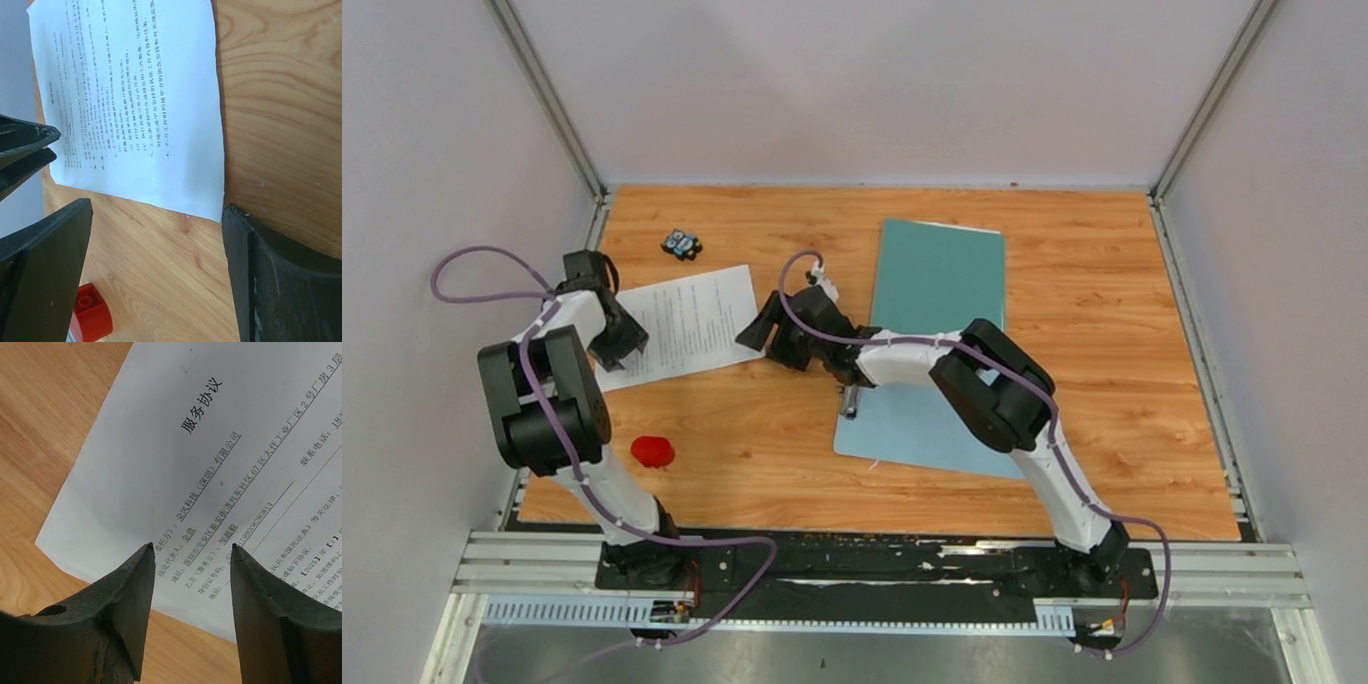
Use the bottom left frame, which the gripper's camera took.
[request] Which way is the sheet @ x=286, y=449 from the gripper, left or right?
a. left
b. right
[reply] b. right
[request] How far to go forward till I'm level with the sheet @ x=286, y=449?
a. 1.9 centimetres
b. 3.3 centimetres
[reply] b. 3.3 centimetres
